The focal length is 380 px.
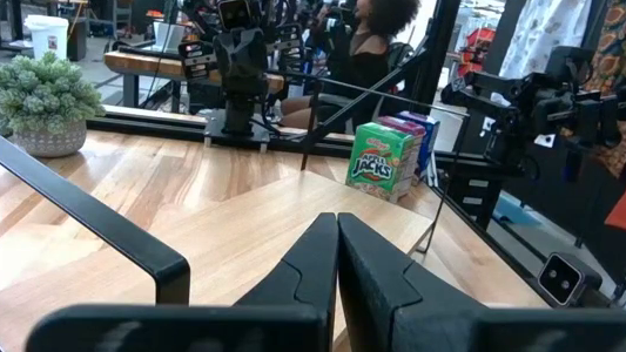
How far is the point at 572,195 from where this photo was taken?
2.665 m

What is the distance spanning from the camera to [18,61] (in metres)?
0.510

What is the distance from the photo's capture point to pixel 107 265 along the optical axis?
302mm

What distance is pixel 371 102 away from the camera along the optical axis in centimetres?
78.0

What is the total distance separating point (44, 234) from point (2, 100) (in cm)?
22.5

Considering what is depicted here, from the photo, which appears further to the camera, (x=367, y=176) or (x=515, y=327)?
(x=367, y=176)

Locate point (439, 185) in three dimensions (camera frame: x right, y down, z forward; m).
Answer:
(0.261, 0.020, 0.789)

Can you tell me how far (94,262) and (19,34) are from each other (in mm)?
6148

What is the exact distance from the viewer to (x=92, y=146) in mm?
633

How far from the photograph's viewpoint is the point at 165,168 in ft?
1.991

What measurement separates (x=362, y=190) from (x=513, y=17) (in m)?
3.545

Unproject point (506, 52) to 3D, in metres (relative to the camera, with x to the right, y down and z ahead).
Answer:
(1.716, -1.099, 3.351)

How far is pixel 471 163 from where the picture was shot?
0.853 metres

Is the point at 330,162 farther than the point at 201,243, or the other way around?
the point at 330,162

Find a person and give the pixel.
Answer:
[368, 32]

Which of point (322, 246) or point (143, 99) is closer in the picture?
point (322, 246)

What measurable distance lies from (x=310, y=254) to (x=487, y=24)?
14.645 feet

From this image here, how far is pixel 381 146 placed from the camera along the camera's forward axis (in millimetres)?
541
